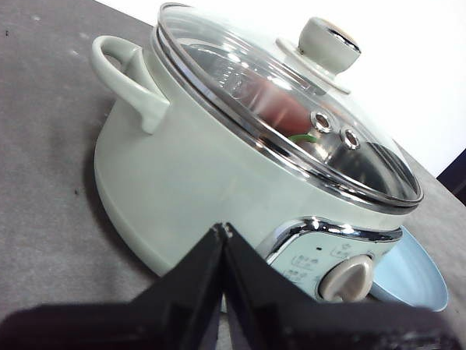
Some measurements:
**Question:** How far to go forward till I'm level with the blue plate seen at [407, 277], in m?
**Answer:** 0.25 m.

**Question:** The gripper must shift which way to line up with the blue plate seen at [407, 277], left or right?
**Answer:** Right.

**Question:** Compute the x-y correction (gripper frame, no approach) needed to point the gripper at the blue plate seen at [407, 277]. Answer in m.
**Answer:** 0.23 m right, 0.22 m down.

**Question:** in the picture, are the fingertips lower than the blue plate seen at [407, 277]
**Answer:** No.

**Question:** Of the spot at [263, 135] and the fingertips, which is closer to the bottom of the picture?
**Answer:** The fingertips.

